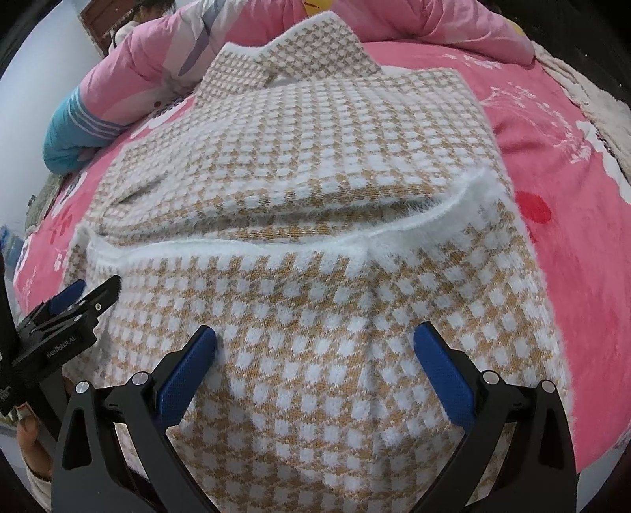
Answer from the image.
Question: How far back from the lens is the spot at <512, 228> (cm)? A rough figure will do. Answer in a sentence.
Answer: Looking through the camera, the spot at <512, 228> is about 9 cm away.

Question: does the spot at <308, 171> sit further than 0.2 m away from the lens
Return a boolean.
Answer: false

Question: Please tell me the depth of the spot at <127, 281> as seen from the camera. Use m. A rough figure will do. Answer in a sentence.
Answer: From where the picture was taken, the spot at <127, 281> is about 0.13 m away.

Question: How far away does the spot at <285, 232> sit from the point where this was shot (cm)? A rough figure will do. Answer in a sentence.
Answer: Seen from the camera, the spot at <285, 232> lies at a depth of 12 cm.

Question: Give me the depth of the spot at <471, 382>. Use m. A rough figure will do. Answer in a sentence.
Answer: The distance between the lens and the spot at <471, 382> is 0.06 m.

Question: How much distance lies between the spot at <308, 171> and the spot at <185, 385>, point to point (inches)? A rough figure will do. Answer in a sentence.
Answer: Measured point to point, the spot at <308, 171> and the spot at <185, 385> are 4 in apart.

